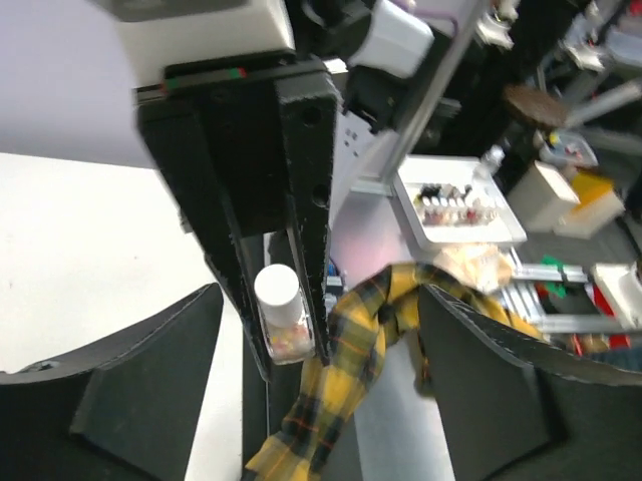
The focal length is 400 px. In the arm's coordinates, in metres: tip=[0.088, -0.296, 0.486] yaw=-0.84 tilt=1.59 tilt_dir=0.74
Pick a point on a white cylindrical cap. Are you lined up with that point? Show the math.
White cylindrical cap: pixel (277, 291)
Spot straight below the gripper: (304, 323)
Error right in the image ≈ -0.015 m
Error up in the image ≈ 0.000 m
Image right, in the arm's axes = (cos(yaw), sin(yaw)) = (cos(-0.84), sin(-0.84)) = (0.667, -0.745)
Image up, in the arm's axes = (-sin(yaw), cos(yaw)) = (0.745, 0.667)
Move = error right × image right + error up × image up = -0.015 × (0.667, -0.745) + 0.000 × (0.745, 0.667) = (-0.010, 0.011) m
Target = tip + move = (0.088, -0.296) + (-0.010, 0.011) = (0.078, -0.285) m
Length of the move = √((-0.010)² + 0.011²) = 0.015 m
Lined up (within 0.02 m)? 0.015 < 0.02, so yes
